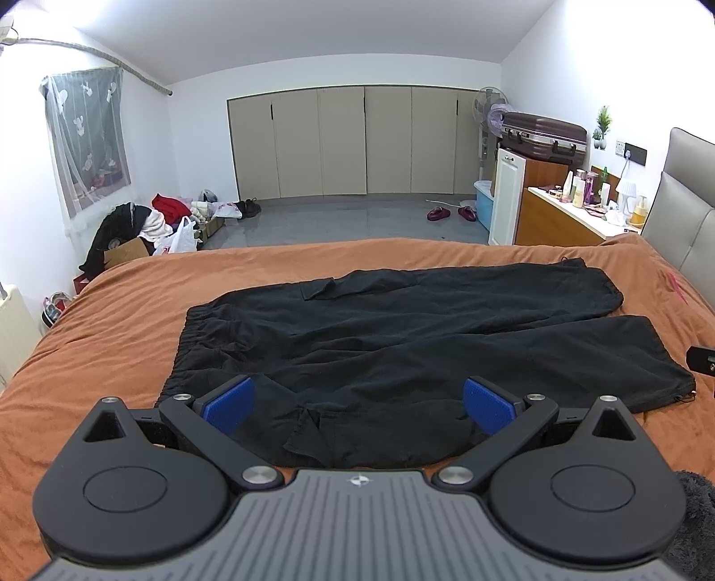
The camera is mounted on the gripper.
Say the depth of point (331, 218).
106.8 inches

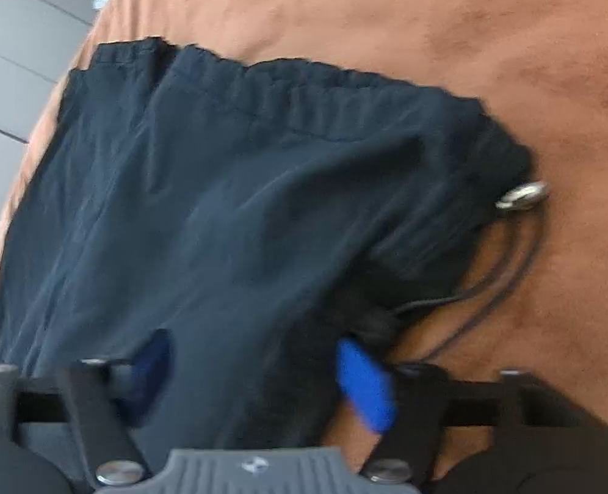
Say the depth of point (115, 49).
13.7 inches

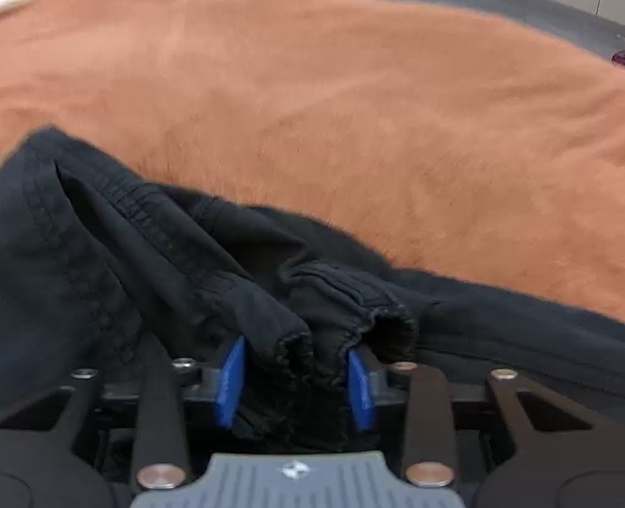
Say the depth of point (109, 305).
5.8 inches

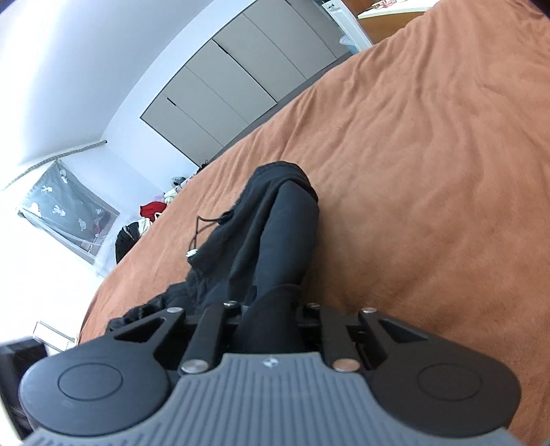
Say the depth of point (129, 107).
94.5 inches

